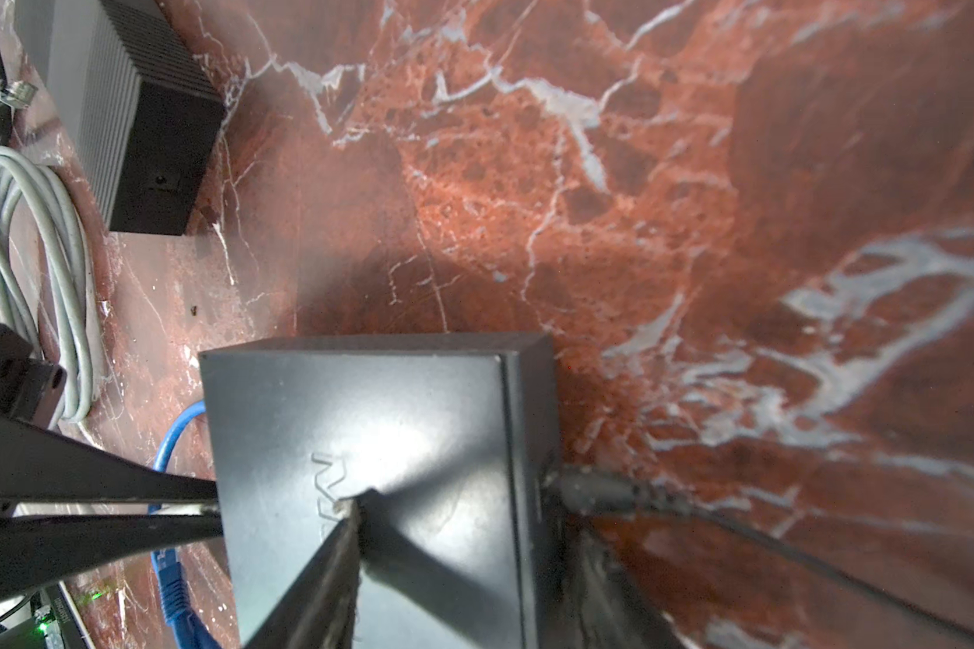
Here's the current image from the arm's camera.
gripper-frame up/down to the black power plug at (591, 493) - Up by 0.020 m
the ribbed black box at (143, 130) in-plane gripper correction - Left by 0.112 m, up by 0.078 m
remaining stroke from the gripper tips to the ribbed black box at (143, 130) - 0.095 m
